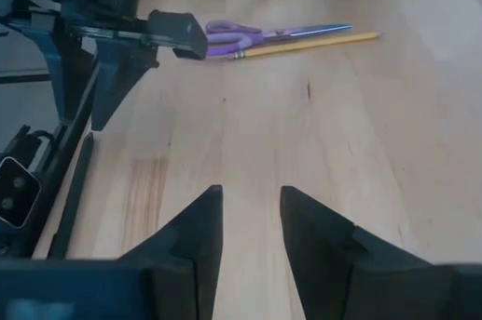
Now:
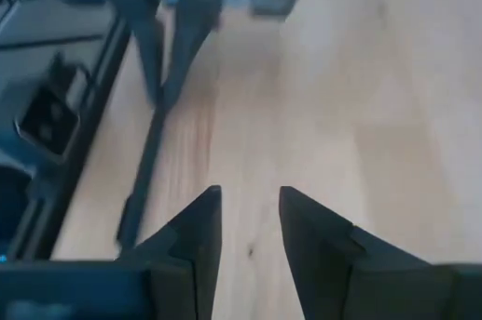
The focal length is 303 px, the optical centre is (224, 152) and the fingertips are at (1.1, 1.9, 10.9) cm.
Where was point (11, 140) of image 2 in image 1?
out of view
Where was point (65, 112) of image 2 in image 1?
[28, 181]
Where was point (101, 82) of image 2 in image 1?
[64, 146]
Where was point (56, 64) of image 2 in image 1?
[22, 134]
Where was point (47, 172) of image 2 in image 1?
[6, 239]
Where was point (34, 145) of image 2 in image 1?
out of view
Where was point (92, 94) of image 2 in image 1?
[55, 158]
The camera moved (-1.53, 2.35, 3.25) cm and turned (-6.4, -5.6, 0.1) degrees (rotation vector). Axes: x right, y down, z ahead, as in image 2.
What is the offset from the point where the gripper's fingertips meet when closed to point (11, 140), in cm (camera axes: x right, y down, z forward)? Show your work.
Same point in image 1: out of view, so can't triangulate
Estimated depth ≈ 16.9 cm
Right of the camera = (x - centre x) × depth / focal length = (11 - 224) × 16.9 / 303 = -11.9 cm
Down from the camera = (y - centre y) × depth / focal length = (140 - 152) × 16.9 / 303 = -0.7 cm
Offset = (right, down, depth) - fingertips = (-11.9, -0.7, 16.9) - (1.1, 1.9, 10.9) = (-13.0, -2.6, 6.0) cm
Between the fingers? no
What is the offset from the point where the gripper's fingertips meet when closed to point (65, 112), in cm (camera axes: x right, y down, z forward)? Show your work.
Same point in image 1: (28, 181)
Lens distortion: small
Without the rotation = (28, 181) rotated by (6.4, 5.6, -0.1) degrees = (68, 147)
Shift in y = 147 - 112 = 35 px
Pixels from centre = 147 - 152 = -5 px
Depth = (focal length × move down - pixels from centre × move ahead) / shift = (303 × 2.35 - (-5) × 3.25) / 35 = (712.05 - (-16.25)) / 35 = 728.3 / 35 = 20.8 cm
Right of the camera = (x - centre x) × depth / focal length = (65 - 224) × 20.8 / 303 = -10.9 cm
Down from the camera = (y - centre y) × depth / focal length = (112 - 152) × 20.8 / 303 = -2.7 cm
Offset = (right, down, depth) - fingertips = (-10.9, -2.7, 20.8) - (1.1, 1.9, 10.9) = (-12.0, -4.6, 9.9) cm
Between the fingers? no
